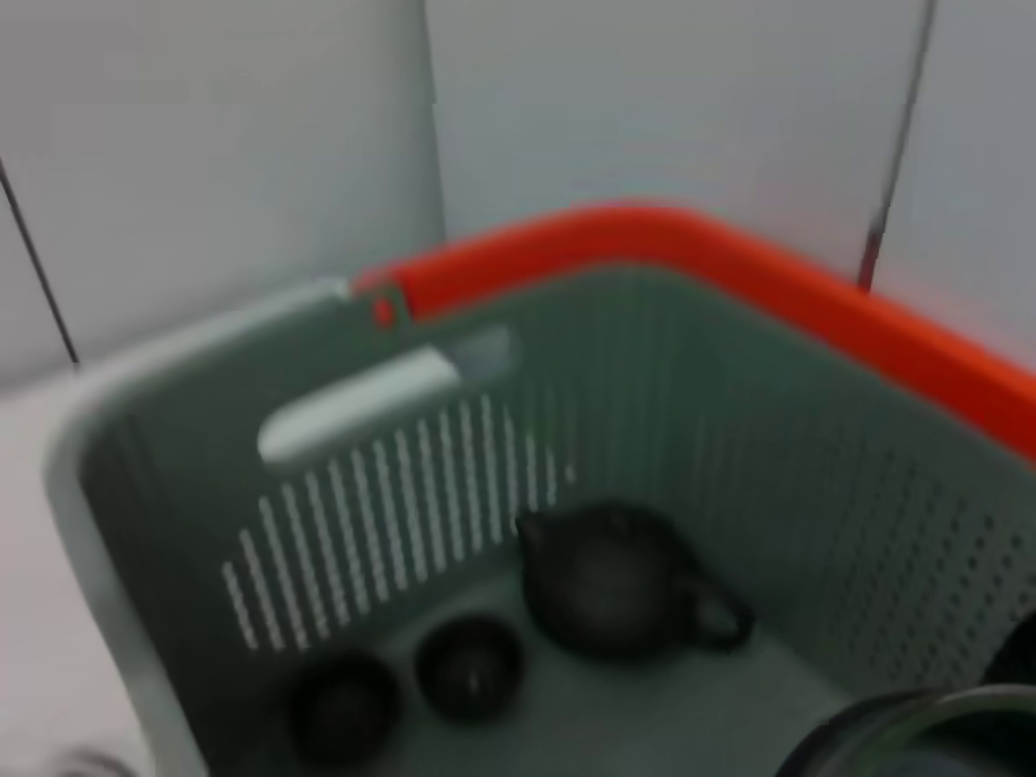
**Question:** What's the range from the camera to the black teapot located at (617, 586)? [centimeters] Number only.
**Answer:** 43.1

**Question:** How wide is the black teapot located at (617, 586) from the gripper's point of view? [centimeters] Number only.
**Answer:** 8.4

